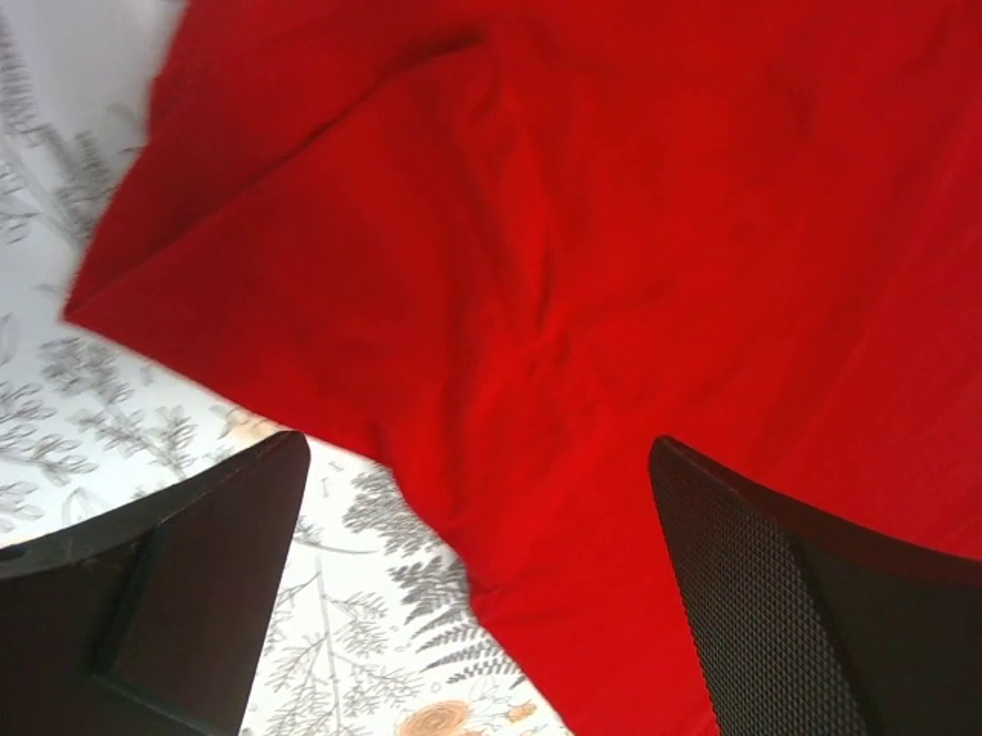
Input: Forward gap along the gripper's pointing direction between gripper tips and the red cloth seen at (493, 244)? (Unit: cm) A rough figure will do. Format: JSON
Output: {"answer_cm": 5}
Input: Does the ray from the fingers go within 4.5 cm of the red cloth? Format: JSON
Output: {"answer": true}
